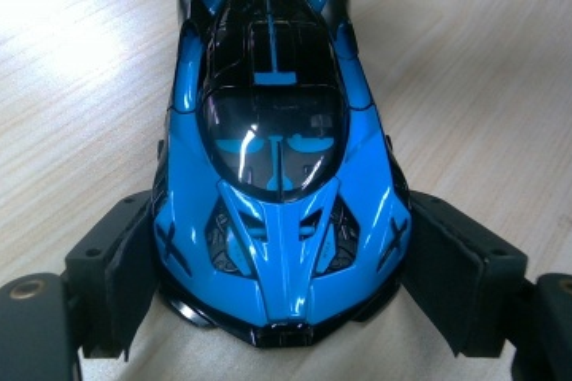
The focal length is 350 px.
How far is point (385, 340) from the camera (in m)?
0.095
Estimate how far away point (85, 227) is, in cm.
11.1
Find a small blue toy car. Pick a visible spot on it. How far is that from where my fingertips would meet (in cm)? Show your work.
Where the fingertips would meet: pixel (274, 213), depth ≈ 11.4 cm
Small blue toy car: pixel (280, 205), depth ≈ 8.0 cm
Forward = object depth − fingertip depth = 8.0 − 11.4 = -3.4 cm
Right of the fingertips ≈ -0.1 cm
Down from the fingertips ≈ -0.4 cm
Distance = √(forward² + right² + down²) = √((-3.4)² + (-0.1)² + (-0.4)²) = 3.4 cm
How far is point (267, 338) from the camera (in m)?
0.074
